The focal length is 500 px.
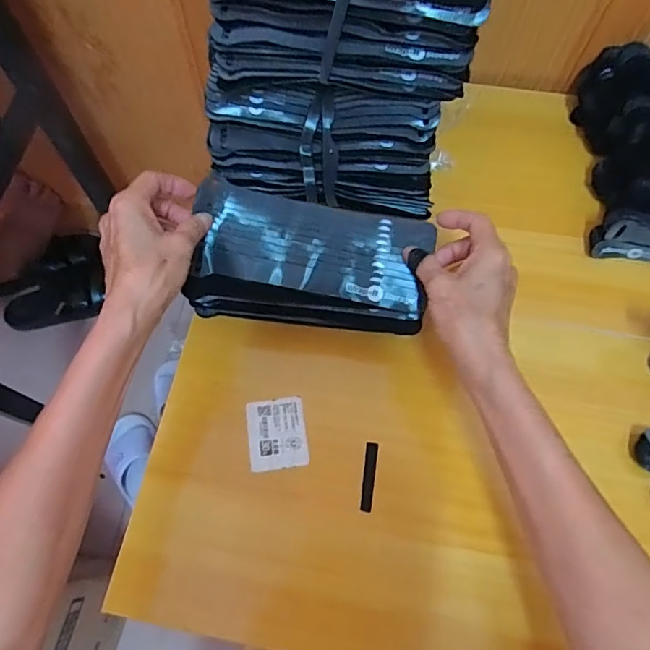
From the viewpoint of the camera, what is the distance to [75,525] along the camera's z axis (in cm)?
29.6

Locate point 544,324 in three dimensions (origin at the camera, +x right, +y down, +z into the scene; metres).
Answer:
(0.214, -0.001, 0.498)

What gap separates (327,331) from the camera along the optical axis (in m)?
0.47

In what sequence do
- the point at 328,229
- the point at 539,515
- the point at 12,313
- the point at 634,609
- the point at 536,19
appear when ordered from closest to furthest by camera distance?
the point at 634,609 < the point at 539,515 < the point at 328,229 < the point at 536,19 < the point at 12,313

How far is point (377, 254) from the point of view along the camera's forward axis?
41.8 centimetres

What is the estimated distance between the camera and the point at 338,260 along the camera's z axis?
1.376ft

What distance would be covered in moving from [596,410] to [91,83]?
0.74 meters

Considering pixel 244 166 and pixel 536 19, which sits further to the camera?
pixel 536 19

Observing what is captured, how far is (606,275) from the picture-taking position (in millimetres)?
508

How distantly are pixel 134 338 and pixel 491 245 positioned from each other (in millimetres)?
256

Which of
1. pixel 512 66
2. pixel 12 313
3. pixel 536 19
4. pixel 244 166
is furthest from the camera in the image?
pixel 12 313

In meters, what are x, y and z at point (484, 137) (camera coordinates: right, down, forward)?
(0.178, -0.210, 0.560)

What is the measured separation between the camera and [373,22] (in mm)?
364

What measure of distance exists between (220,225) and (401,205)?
17.7 centimetres

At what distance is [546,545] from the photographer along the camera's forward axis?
0.31m

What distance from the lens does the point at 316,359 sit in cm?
46.9

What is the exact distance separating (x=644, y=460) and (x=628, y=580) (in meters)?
0.17

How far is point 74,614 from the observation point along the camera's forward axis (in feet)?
2.04

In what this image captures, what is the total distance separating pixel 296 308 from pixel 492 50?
0.39m

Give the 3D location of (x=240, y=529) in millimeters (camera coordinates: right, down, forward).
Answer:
(-70, 169, 416)

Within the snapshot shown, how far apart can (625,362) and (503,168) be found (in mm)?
236

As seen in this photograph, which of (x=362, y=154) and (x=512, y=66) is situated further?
(x=512, y=66)

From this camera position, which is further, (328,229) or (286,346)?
(286,346)
